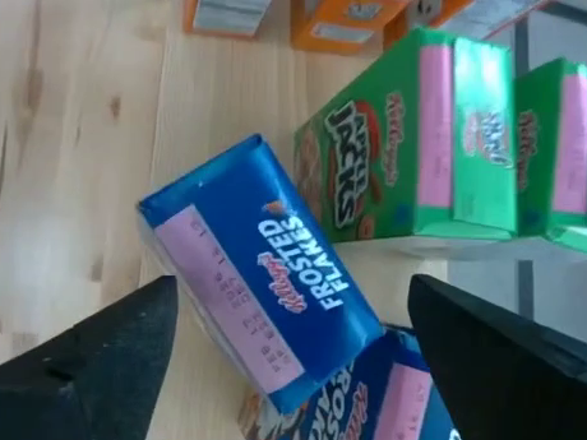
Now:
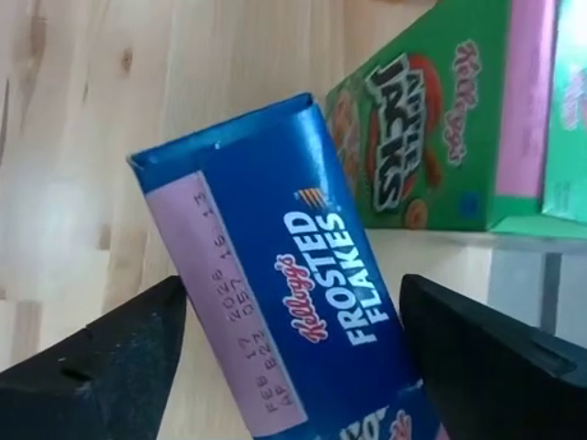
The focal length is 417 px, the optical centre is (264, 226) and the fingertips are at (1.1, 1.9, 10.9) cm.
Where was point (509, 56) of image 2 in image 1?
[422, 104]
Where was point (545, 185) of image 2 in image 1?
[454, 197]
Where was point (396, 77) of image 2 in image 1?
[346, 119]
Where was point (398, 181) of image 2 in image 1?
[352, 202]
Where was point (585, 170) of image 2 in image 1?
[483, 185]
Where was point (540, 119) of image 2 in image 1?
[446, 149]
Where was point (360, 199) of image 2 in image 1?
[325, 218]
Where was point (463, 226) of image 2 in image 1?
[399, 233]
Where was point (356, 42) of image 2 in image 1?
[316, 91]
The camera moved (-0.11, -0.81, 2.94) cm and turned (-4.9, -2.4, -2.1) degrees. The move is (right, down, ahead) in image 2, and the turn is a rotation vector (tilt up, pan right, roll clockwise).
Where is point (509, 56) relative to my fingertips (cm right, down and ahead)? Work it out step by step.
Same point in image 1: (422, 104)
Lens distortion: small
With the camera's turn undone = (422, 104) rotated by (4.9, 2.4, 2.1) degrees = (453, 68)
Parallax in x = 453 - 509 = -56 px
Pixels from centre = 453 - 264 = 189 px
Depth = (focal length * move right - pixels from centre * move ahead) / parallax = (417 * (-0.11) - 189 * 2.94) / (-56) = (-45.87 - 555.66) / (-56) = -601.53 / (-56) = 10.7 cm
Right of the camera = (x - centre x) * depth / focal length = (509 - 264) * 10.7 / 417 = 6.3 cm
Down from the camera = (y - centre y) * depth / focal length = (56 - 226) * 10.7 / 417 = -4.4 cm
From the fingertips = (right, down, depth) - fingertips = (6.3, -4.4, 10.7) - (1.1, 1.9, 10.9) = (5.2, -6.3, -0.2) cm
Would closing now pinch that exact spot? no
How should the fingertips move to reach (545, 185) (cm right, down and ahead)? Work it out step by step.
Same point in image 1: (454, 197)
Lens distortion: small
With the camera's turn undone = (454, 197) rotated by (4.9, 2.4, 2.1) degrees = (479, 167)
Parallax in x = 479 - 545 = -66 px
Pixels from centre = 479 - 264 = 215 px
Depth = (focal length * move right - pixels from centre * move ahead) / parallax = (417 * (-0.11) - 215 * 2.94) / (-66) = (-45.87 - 632.1) / (-66) = -677.97 / (-66) = 10.3 cm
Right of the camera = (x - centre x) * depth / focal length = (545 - 264) * 10.3 / 417 = 6.9 cm
Down from the camera = (y - centre y) * depth / focal length = (185 - 226) * 10.3 / 417 = -1.0 cm
From the fingertips = (right, down, depth) - fingertips = (6.9, -1.0, 10.3) - (1.1, 1.9, 10.9) = (5.8, -2.9, -0.6) cm
Would closing now pinch that exact spot? no
